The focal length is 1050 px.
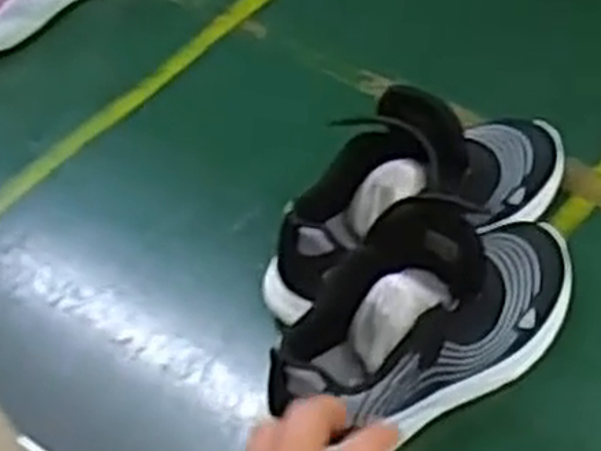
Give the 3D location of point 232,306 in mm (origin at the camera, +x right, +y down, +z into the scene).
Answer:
(-45, 55, 718)

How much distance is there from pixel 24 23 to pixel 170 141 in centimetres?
19.8

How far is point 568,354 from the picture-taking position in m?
0.663

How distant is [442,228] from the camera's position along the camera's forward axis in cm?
59.6

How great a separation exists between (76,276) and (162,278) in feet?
0.195

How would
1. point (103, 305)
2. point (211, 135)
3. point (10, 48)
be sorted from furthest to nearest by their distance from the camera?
point (10, 48), point (211, 135), point (103, 305)

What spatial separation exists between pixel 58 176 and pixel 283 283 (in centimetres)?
21.9

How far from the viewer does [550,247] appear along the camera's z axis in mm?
677

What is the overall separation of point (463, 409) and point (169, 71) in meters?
0.390

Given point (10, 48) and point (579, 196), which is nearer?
point (579, 196)

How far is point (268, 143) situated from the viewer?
779 millimetres

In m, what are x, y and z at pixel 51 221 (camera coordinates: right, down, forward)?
(-0.175, -0.001, 0.772)

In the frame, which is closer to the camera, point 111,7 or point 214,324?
point 214,324

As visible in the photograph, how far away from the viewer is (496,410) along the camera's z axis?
0.652 meters

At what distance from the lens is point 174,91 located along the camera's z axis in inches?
33.20

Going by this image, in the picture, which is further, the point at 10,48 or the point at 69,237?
the point at 10,48

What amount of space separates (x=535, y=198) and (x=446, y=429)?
0.179 meters

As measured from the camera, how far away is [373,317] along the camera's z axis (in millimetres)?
614

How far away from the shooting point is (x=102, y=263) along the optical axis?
744 mm

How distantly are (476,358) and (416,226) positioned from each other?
3.64 inches

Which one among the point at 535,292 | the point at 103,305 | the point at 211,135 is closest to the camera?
the point at 535,292

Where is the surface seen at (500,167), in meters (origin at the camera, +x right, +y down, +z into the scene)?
(0.134, -0.039, 0.703)

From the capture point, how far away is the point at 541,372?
66.0 cm
